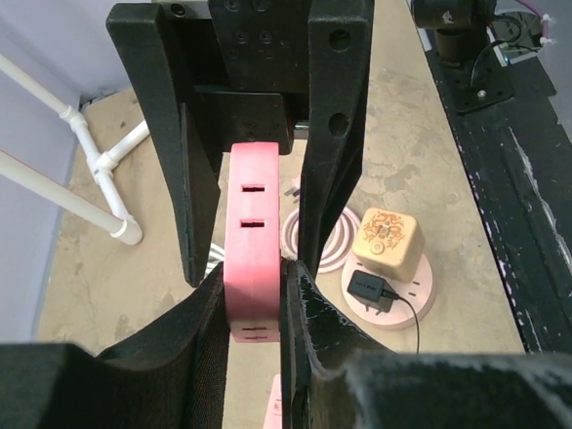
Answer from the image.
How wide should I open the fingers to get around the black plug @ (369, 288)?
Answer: Around 3.1 centimeters across.
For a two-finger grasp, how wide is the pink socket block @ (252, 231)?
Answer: That'd be about 1.6 centimeters.
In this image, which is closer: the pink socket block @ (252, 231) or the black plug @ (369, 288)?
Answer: The pink socket block, it seems.
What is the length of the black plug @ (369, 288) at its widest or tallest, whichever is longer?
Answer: It's 4.6 centimeters long.
